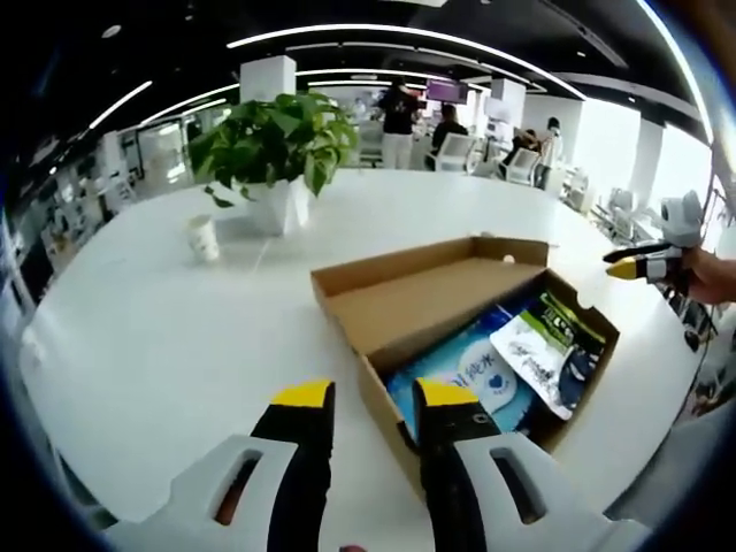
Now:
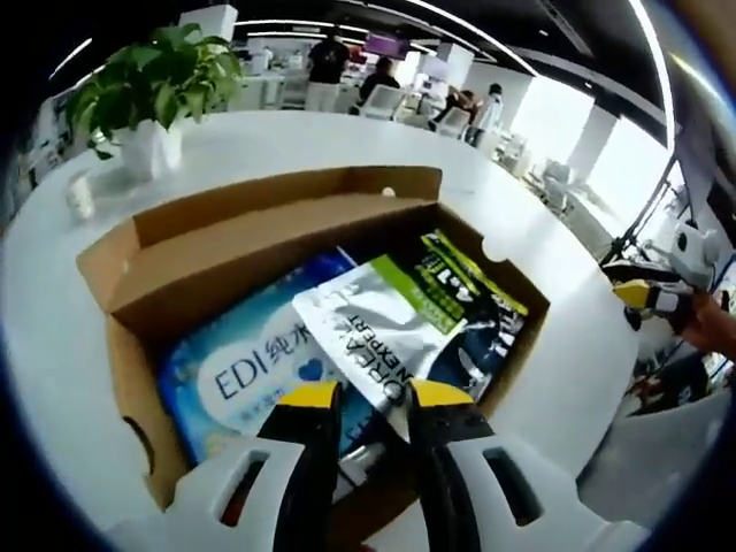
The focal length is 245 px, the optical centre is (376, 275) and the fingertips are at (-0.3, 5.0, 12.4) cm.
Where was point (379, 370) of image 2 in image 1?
[537, 375]
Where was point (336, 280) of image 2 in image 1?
[506, 326]
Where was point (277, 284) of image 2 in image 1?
[467, 331]
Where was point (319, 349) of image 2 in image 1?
[502, 368]
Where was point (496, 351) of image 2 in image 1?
[589, 365]
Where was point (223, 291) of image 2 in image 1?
[430, 337]
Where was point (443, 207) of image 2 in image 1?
[550, 272]
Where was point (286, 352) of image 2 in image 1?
[479, 372]
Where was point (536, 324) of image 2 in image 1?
[610, 348]
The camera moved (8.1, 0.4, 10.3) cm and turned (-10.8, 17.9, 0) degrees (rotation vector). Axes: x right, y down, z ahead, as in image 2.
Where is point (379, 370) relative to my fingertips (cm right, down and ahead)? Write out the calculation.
In image 1: (537, 375)
Lens distortion: too large to triangulate
Depth ≈ 12.1 cm
Right of the camera ≈ 0.2 cm
Down from the camera ≈ 4.9 cm
Offset = (right, down, depth) − fingertips = (0.2, 4.9, 12.1) − (-0.3, 5.0, 12.4) = (0.5, -0.1, -0.3) cm
Would closing now pinch that exact spot? yes
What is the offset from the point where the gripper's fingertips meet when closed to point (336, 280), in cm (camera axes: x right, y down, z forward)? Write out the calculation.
In image 1: (506, 326)
Lens distortion: too large to triangulate
Depth ≈ 15.4 cm
Right of the camera = (x − centre x) × depth ÷ focal length = (336 − 376) × 15.4 ÷ 245 = -2.5 cm
Down from the camera = (y − centre y) × depth ÷ focal length = (280 − 275) × 15.4 ÷ 245 = 0.3 cm
Offset = (right, down, depth) − fingertips = (-2.5, 0.3, 15.4) − (-0.3, 5.0, 12.4) = (-2.2, -4.7, 3.0) cm
Would closing now pinch that exact spot? no
